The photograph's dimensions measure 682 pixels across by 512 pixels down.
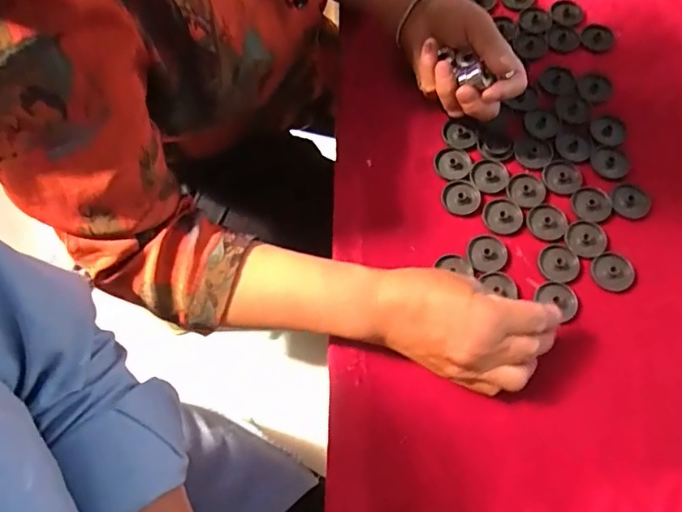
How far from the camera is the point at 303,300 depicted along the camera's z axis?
1.219 ft

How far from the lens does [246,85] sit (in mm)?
436

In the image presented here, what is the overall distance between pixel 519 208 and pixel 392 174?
0.371ft

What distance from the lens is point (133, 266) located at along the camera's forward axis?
371mm

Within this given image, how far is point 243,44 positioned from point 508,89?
0.22 metres

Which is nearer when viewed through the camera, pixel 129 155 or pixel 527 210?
pixel 129 155

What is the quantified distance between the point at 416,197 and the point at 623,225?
17.7cm

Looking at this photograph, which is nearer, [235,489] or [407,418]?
[407,418]

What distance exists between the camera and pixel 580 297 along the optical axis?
424 mm

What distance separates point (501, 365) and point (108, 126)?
29.9 cm

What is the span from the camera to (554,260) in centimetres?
43.3

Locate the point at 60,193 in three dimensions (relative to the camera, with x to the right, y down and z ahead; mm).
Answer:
(-180, -40, 336)

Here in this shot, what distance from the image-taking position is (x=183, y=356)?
1.17m

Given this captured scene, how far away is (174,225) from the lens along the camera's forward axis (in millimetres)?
386

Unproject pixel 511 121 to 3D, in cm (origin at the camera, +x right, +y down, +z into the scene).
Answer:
(15.7, -12.4, 48.3)

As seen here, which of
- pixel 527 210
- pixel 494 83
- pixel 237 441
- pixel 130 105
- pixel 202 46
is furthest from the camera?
pixel 237 441

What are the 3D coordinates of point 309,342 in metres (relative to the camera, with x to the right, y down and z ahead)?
(-0.069, 0.192, 1.165)

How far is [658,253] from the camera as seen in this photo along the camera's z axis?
436mm

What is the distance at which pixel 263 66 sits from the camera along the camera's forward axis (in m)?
0.44

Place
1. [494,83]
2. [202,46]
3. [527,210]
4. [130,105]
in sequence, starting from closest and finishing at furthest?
[130,105], [202,46], [494,83], [527,210]

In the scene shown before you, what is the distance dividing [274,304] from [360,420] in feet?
0.36

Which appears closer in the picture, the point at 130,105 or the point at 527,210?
the point at 130,105

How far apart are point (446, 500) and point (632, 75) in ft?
1.39
